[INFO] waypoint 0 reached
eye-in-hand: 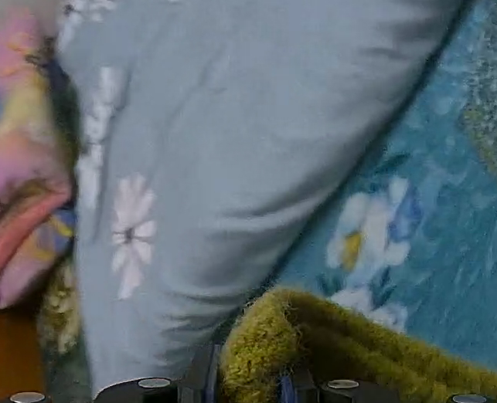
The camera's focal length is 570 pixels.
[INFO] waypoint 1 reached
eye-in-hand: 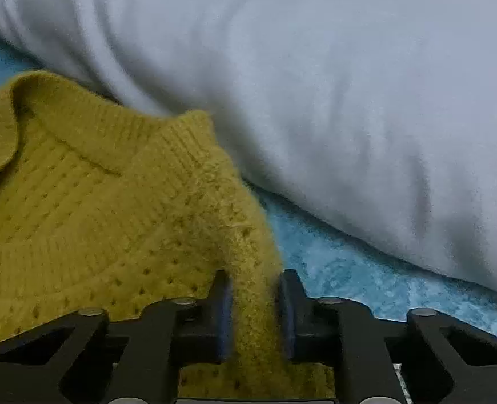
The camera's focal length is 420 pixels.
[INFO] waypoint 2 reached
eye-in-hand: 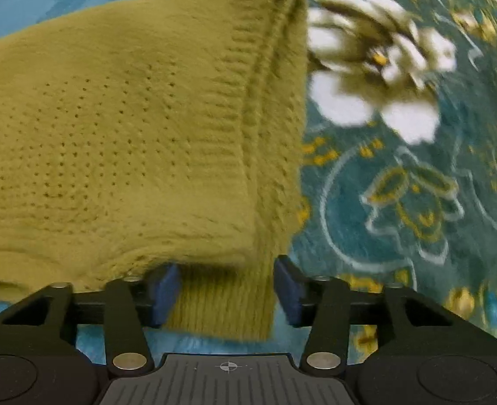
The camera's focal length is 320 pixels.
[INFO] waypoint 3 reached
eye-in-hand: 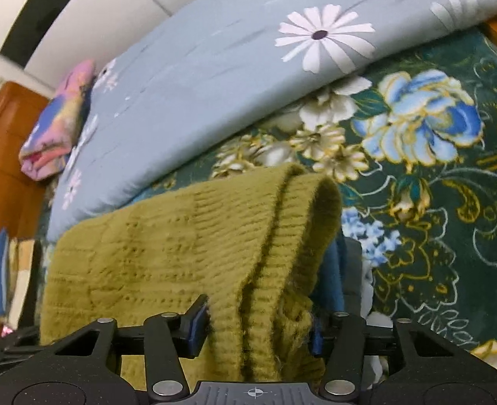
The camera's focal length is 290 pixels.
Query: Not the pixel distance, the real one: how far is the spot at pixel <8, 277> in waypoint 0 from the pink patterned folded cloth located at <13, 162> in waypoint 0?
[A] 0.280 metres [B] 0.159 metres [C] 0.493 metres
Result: A
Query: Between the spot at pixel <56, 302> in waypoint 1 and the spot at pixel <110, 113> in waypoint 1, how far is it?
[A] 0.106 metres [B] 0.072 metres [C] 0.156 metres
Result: A
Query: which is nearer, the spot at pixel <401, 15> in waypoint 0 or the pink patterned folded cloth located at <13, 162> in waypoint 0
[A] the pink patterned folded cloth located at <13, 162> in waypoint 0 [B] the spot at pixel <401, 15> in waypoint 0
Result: B
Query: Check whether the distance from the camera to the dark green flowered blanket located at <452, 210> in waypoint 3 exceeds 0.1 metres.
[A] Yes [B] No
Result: A
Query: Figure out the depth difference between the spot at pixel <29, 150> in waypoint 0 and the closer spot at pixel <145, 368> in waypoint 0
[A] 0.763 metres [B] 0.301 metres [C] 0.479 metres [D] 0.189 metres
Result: C
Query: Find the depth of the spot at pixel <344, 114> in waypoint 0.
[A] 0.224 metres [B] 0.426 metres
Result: B
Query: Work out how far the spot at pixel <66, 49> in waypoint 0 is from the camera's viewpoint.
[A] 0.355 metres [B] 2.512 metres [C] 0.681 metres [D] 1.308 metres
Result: D
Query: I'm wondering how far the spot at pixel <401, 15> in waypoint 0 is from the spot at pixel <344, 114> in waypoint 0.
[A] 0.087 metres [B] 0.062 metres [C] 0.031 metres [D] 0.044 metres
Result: A
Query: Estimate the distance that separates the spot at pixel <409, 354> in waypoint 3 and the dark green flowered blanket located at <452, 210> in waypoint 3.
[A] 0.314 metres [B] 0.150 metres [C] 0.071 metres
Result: A
